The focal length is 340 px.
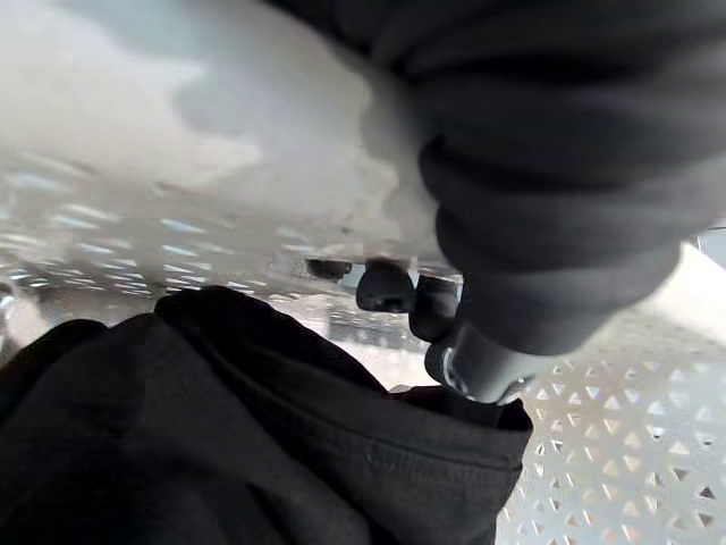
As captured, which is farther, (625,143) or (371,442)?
(371,442)

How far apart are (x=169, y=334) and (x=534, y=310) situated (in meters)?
0.091

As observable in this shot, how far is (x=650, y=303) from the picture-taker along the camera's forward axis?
0.107 metres

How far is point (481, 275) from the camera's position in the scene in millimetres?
74

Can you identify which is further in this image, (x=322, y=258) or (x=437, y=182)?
(x=322, y=258)

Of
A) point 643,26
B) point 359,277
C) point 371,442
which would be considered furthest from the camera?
point 359,277

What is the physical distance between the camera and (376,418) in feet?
0.304

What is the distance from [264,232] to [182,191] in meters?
0.024

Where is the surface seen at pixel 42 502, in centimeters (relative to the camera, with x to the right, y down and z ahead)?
(-6.0, 3.9, 6.1)

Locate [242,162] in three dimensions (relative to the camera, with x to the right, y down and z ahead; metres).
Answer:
(-0.024, -0.023, 0.064)

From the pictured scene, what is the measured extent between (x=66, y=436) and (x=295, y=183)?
7.1 centimetres

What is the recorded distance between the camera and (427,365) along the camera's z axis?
119 mm

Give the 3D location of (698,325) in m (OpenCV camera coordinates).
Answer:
(0.124, 0.015, 0.130)

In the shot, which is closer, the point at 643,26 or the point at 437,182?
the point at 643,26

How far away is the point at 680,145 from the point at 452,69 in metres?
0.035

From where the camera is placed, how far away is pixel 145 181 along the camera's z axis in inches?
2.69

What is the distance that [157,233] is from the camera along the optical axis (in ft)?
0.308

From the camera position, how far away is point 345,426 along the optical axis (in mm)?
92

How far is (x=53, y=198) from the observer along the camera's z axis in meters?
0.077

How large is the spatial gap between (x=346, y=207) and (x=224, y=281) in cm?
8.3

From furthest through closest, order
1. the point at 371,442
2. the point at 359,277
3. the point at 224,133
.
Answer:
the point at 359,277, the point at 371,442, the point at 224,133

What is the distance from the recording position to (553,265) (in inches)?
2.57

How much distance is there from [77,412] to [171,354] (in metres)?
0.021
